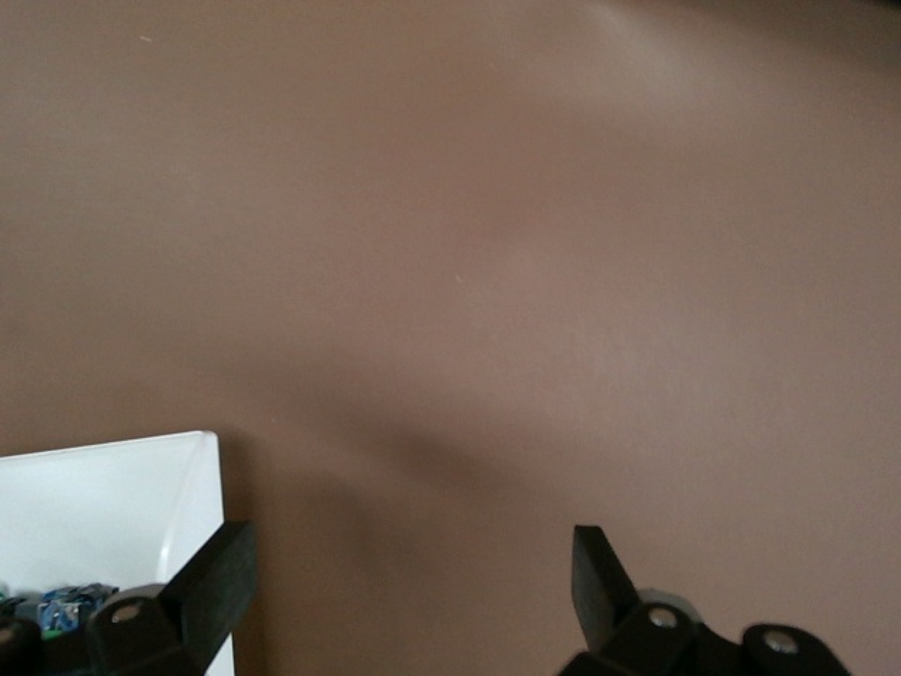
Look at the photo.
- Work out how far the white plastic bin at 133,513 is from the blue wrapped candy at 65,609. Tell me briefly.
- ~6.2 centimeters
